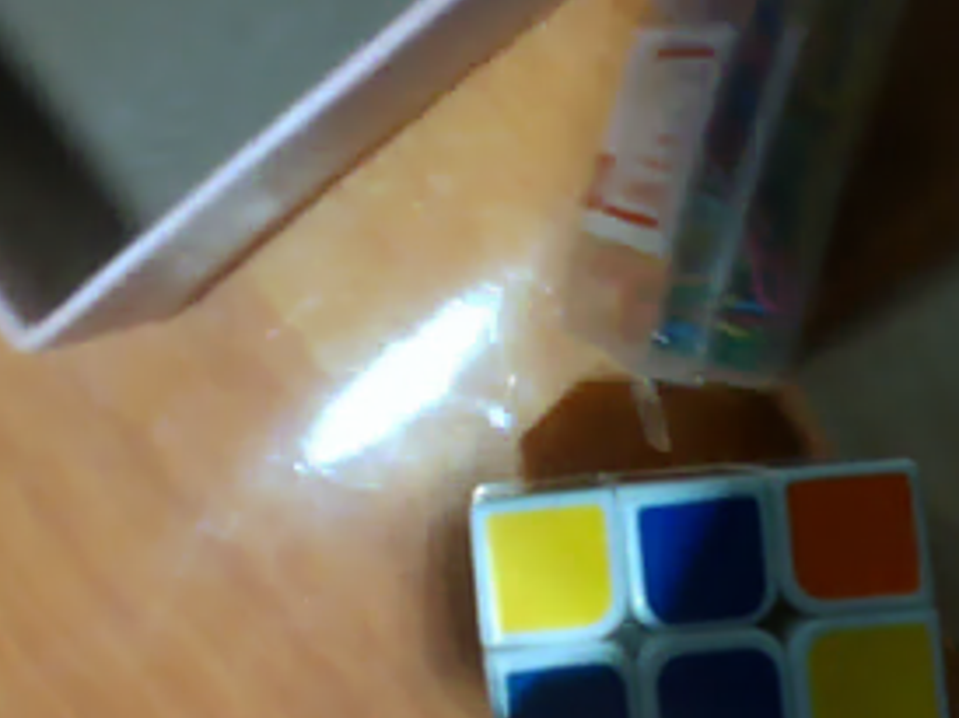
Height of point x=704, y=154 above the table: 5cm
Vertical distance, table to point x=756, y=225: 5cm
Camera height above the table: 29cm
